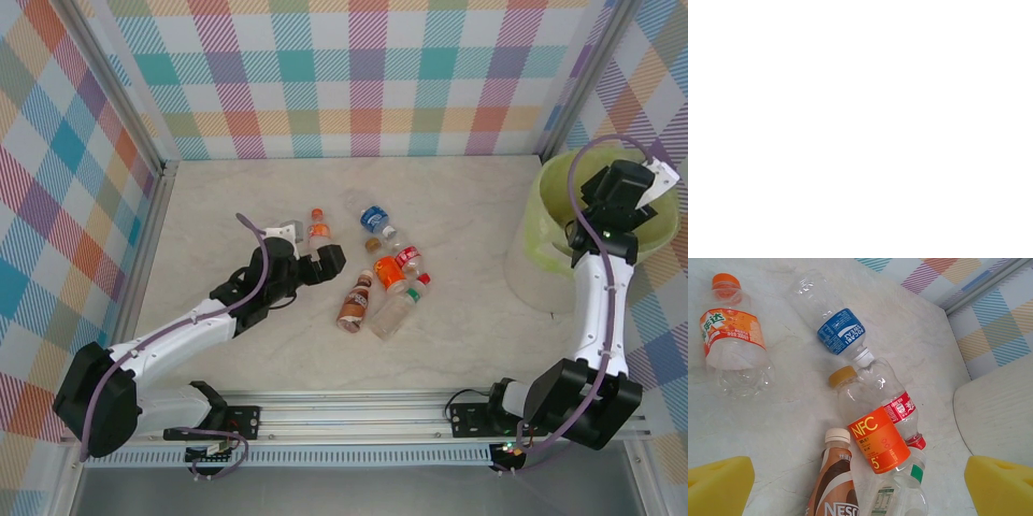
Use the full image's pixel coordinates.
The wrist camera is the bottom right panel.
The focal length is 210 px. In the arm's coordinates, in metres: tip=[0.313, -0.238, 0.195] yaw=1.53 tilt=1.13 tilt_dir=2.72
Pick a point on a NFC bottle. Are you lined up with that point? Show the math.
NFC bottle: pixel (879, 441)
Where the gripper would land if lowered straight down: (751, 492)
Error right in the image ~ 0.124 m
Error up in the image ~ 0.061 m
Image right, in the arm's axes = (cos(yaw), sin(yaw)) = (cos(1.53), sin(1.53)) = (0.041, 0.999)
Image up, in the arm's axes = (-sin(yaw), cos(yaw)) = (-0.999, 0.041)
Move = error right * image right + error up * image up = 0.124 * (0.041, 0.999) + 0.061 * (-0.999, 0.041) = (-0.056, 0.126) m
New position = tip + move = (0.313, -0.238) + (-0.056, 0.126) = (0.257, -0.112) m
Length of the move = sqrt((-0.056)**2 + 0.126**2) = 0.138 m
Lined up (within 0.02 m)? 0.138 >= 0.02, so no
